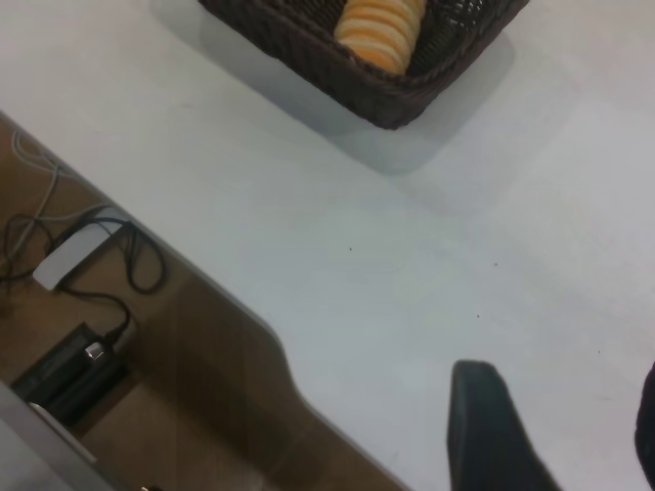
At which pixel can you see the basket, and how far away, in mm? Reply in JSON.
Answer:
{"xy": [306, 46], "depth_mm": 443}

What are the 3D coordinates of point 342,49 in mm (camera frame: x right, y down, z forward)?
(14, -137, 425)

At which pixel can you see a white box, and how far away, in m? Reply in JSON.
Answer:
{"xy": [73, 256], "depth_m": 1.335}

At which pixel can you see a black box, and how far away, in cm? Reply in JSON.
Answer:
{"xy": [73, 373], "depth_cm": 116.4}

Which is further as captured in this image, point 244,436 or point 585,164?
point 244,436

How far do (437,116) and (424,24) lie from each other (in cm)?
10.1

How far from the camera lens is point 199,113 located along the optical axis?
0.51 meters

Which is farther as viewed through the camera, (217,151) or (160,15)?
(160,15)

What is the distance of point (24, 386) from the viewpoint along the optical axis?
1139mm

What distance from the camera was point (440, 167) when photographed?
0.50 metres

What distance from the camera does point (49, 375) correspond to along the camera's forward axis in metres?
1.14

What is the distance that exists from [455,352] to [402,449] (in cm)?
7.7

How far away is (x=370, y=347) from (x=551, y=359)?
125mm

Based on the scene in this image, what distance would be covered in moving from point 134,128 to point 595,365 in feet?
1.27

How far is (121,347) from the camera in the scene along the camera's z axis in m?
1.26

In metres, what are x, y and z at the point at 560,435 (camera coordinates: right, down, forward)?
(0.156, 0.121, 0.411)

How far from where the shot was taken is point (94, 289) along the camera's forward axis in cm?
131.6

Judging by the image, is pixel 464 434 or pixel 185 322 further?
pixel 185 322

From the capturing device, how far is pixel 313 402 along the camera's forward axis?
1.349 ft

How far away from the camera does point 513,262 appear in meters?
0.47

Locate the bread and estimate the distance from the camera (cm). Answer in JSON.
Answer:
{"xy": [381, 31], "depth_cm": 48.0}
